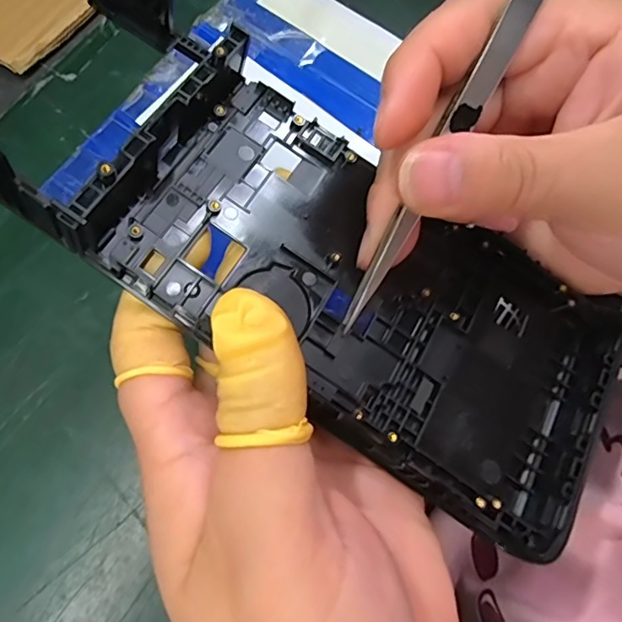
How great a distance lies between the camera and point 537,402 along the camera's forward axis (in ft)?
0.538

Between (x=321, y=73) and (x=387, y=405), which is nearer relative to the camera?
(x=387, y=405)

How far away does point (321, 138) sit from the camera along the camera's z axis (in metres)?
0.162

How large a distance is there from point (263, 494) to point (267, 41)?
0.784 ft

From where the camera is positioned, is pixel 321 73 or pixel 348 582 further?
pixel 321 73

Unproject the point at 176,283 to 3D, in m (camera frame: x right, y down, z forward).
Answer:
(-0.036, -0.008, 0.138)

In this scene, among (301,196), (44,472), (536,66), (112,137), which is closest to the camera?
(536,66)

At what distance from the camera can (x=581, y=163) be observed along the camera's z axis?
120 mm

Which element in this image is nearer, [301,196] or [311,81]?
[301,196]

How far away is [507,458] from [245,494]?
81mm

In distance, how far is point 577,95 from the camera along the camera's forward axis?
131 millimetres

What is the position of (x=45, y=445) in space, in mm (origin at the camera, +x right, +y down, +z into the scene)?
(-111, 54, 217)

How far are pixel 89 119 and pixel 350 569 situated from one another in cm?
23.7

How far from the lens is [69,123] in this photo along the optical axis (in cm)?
24.7

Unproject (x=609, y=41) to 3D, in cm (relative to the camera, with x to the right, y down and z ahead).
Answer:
(7.0, -6.4, 12.4)

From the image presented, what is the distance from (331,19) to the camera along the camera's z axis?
0.274 meters

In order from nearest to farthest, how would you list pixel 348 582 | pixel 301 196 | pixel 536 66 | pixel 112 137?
pixel 348 582
pixel 536 66
pixel 301 196
pixel 112 137

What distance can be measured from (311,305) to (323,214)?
0.028 meters

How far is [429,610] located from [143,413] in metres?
0.080

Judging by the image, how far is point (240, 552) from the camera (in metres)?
0.102

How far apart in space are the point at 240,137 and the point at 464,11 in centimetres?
6.9

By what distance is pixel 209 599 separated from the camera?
0.101m

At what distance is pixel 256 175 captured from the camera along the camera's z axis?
0.152 metres
